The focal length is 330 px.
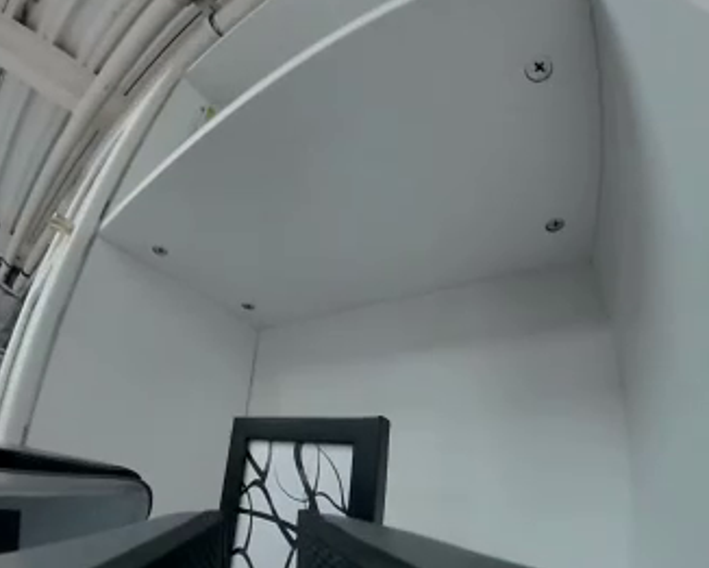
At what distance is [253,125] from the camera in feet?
0.615

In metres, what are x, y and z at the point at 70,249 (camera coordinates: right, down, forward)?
(-0.251, -0.043, 0.230)

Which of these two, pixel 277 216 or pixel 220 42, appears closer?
pixel 277 216

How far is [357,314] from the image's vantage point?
0.370 meters

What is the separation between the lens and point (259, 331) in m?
0.430

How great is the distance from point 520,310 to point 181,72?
0.535 m

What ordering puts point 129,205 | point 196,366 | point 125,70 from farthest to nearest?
point 125,70 → point 196,366 → point 129,205

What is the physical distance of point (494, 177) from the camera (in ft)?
0.732

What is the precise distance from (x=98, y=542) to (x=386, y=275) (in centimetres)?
29.5

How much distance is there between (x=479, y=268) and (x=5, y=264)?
3.114 meters

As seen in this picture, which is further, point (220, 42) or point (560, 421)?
point (220, 42)

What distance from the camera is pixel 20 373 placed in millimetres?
163

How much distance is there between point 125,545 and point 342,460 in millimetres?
124

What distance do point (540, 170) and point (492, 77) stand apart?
0.247 ft

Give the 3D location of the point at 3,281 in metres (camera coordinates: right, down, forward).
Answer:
(-2.936, -0.174, 1.824)

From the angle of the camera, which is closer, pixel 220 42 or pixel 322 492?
pixel 322 492

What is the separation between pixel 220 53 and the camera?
0.407 meters

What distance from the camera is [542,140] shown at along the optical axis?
19.6 centimetres

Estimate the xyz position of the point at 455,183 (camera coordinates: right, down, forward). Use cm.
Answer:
(6.9, -6.8, 22.9)

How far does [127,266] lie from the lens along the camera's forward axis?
0.909 ft

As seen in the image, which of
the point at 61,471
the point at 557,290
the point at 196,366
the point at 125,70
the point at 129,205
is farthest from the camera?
the point at 125,70

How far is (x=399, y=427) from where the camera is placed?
0.289 meters

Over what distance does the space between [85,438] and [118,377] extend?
0.209 ft
